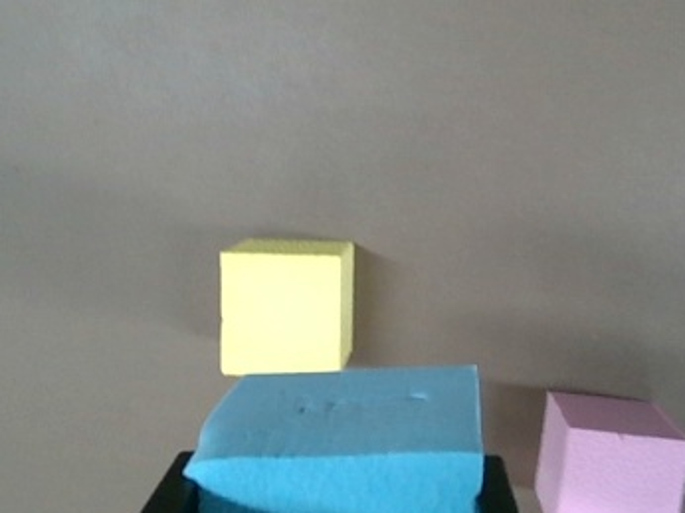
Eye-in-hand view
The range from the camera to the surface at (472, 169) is 0.426 m.
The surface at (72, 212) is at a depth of 0.456 m.
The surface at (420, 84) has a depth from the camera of 0.422 m.
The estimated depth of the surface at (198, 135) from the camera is 0.441 m.
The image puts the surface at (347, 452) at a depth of 0.143 m.
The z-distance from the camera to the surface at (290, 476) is 0.143 m.
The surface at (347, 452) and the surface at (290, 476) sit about 0.011 m from each other.
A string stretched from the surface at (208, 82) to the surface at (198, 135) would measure 0.031 m.
